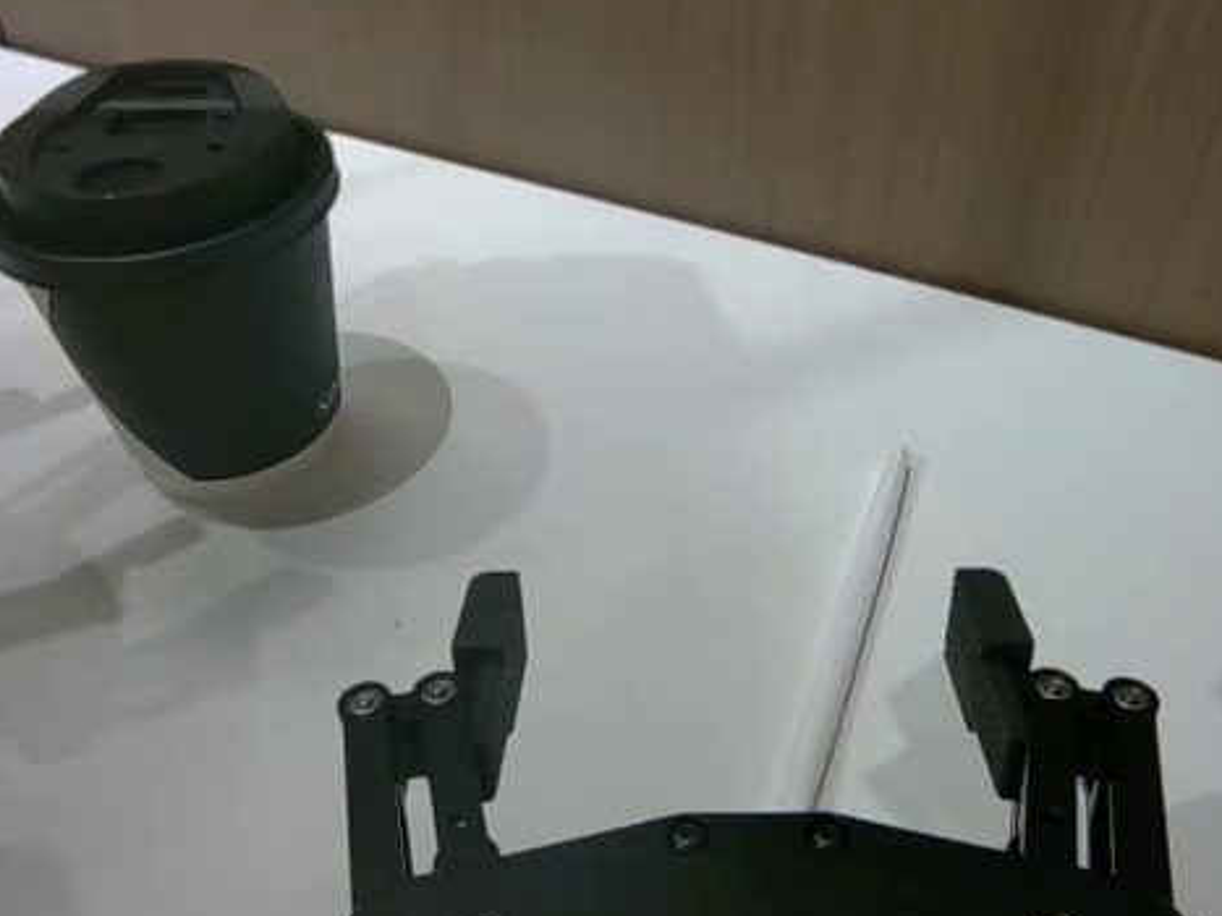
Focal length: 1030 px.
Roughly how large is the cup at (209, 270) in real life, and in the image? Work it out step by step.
Actual size ≈ 12.0 cm
Edges: (69, 81), (329, 432)
Size in the image = √((329 − 69)² + (432 − 81)²) = 437 px
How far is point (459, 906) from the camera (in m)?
0.107
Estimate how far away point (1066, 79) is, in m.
0.345
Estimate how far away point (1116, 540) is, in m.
0.311
